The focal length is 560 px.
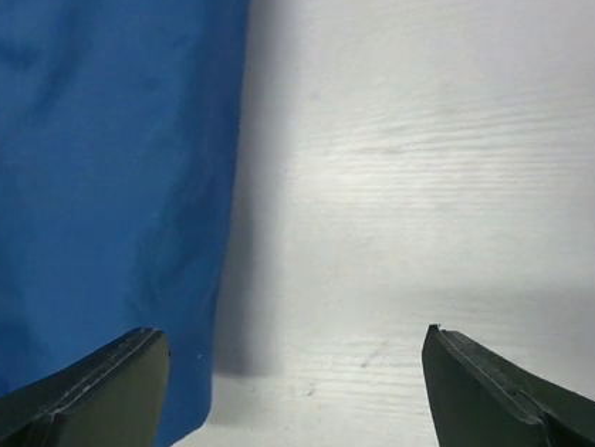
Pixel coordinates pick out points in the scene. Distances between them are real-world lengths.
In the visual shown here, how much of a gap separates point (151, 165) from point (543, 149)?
0.172 meters

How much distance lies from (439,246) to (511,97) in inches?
2.81

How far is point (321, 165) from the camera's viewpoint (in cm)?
28.3

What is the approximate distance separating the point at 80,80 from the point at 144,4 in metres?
0.050

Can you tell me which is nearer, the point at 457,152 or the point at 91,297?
the point at 457,152

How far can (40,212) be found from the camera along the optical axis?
0.294 m

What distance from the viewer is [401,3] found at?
260 millimetres

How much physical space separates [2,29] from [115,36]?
69 mm

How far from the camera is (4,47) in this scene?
0.288 m

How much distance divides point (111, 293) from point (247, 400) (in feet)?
0.328

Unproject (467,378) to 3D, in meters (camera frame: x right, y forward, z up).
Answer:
(0.034, 0.110, -0.031)

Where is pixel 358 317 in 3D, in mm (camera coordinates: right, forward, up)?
(31, 279, -47)

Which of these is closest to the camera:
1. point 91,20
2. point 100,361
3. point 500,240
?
point 100,361

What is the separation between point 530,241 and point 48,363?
0.251 m

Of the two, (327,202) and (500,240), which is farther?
(327,202)

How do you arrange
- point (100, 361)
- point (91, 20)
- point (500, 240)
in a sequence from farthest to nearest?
point (91, 20) > point (500, 240) > point (100, 361)

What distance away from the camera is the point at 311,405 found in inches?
11.56

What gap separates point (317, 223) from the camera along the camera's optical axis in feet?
0.937

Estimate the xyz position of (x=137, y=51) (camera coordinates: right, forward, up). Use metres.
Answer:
(-0.074, 0.261, 0.078)

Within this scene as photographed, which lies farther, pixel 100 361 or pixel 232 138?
pixel 232 138

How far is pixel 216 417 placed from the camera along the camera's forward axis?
0.321 metres

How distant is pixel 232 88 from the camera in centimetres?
26.7

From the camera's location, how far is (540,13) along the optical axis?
23.5 centimetres
